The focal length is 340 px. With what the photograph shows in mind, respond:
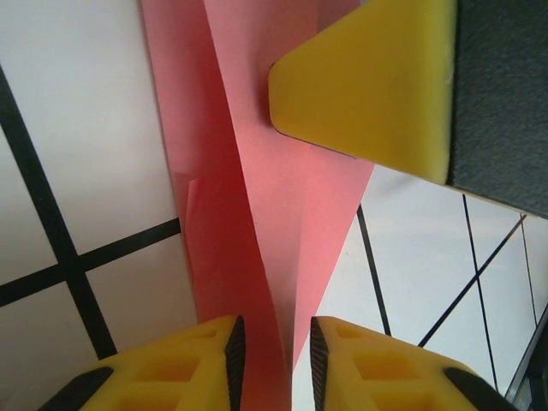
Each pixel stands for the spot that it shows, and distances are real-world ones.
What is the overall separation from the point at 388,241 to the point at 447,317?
7.2 centimetres

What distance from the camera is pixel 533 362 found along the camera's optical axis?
0.917ft

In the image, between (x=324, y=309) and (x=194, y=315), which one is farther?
(x=324, y=309)

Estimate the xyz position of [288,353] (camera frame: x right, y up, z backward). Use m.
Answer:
(0.005, -0.044, -0.103)

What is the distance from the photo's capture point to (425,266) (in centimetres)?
17.0

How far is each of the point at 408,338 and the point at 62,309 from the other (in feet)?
0.472

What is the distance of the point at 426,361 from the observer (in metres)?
0.066

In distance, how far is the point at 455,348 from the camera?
0.622 feet

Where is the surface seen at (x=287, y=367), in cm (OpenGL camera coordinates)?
(0.5, -4.9, -10.3)

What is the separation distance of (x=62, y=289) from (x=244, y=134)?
0.052 m

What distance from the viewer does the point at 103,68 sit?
0.078 meters

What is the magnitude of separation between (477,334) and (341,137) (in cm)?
20.6

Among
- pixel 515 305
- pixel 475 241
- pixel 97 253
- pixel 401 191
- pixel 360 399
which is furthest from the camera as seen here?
pixel 515 305

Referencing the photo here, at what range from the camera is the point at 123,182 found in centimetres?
8.0

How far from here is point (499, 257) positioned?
0.239 meters

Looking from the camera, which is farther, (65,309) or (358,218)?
(358,218)

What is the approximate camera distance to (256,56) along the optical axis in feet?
0.260

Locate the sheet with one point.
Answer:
(258, 171)
